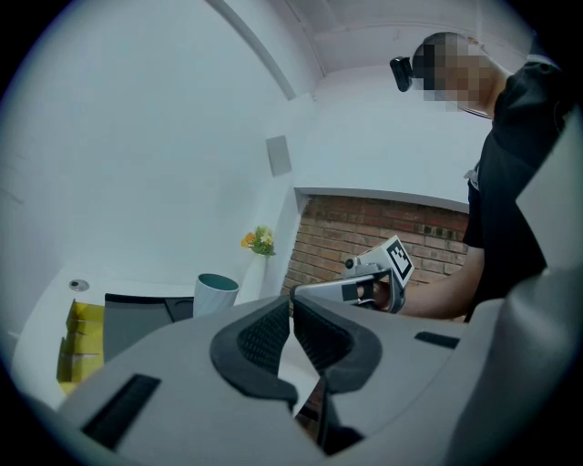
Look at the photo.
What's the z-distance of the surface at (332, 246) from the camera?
~735 millimeters.
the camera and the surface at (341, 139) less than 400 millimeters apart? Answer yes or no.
No.
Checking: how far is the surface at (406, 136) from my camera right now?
~524 millimeters.
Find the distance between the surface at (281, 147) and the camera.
~681 millimeters.
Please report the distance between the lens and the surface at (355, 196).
~680 millimeters.
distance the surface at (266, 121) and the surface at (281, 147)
~208 millimeters.
